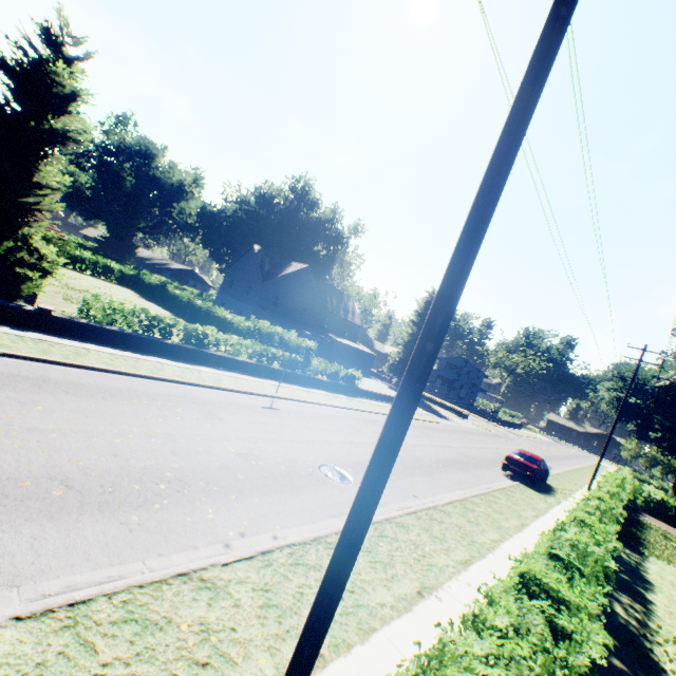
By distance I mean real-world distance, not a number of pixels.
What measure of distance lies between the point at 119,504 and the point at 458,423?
118 feet

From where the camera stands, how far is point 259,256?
43625mm

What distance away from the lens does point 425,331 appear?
2996 mm

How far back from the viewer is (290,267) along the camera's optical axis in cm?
4491

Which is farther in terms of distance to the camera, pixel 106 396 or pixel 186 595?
pixel 106 396

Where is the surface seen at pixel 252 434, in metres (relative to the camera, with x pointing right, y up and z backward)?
(-2.75, -3.13, -10.93)

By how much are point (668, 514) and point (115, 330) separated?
39.3 m

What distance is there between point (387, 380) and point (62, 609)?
51.9 m

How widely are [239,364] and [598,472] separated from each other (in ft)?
158

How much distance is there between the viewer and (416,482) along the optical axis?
1264 centimetres

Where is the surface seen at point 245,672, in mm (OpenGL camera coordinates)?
(-1031, -3730, -3771)

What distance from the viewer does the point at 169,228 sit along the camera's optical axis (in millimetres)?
77000

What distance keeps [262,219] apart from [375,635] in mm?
57479

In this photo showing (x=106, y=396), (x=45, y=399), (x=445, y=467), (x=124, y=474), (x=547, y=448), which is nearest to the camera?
(x=124, y=474)

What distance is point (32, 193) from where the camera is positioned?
481 inches

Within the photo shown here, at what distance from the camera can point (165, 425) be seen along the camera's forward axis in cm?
917

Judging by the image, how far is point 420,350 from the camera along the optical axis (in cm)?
297

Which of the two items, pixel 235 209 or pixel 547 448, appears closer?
pixel 547 448

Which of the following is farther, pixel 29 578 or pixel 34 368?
pixel 34 368

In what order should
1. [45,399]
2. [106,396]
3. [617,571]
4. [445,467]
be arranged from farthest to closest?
[445,467], [617,571], [106,396], [45,399]

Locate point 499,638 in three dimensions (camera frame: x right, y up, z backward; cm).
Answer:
(183, -341, -383)

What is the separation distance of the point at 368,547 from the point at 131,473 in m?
4.98

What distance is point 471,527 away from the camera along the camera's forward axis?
10.2 metres
